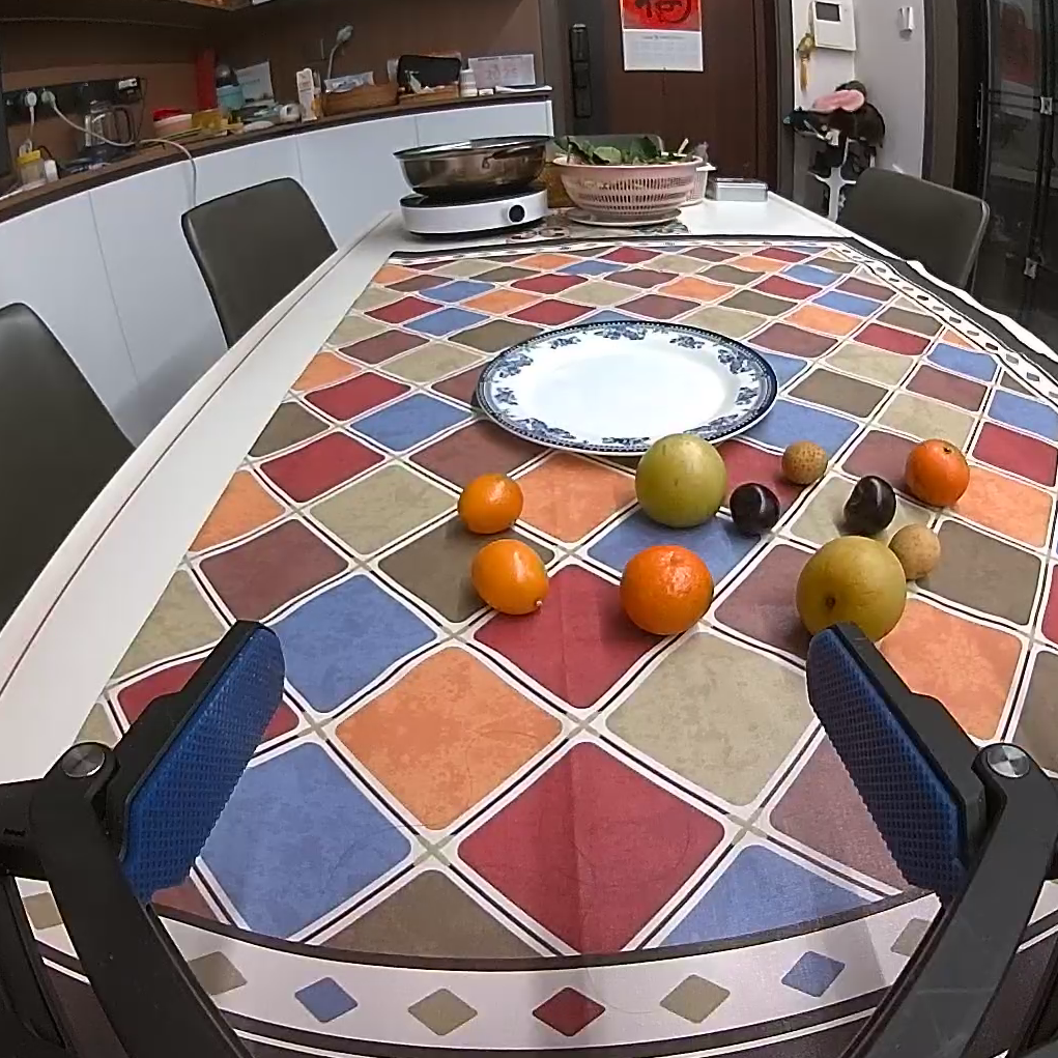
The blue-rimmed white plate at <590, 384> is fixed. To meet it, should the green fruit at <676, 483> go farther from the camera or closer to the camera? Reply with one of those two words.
farther
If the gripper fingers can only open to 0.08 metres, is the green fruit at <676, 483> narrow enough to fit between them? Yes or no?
yes
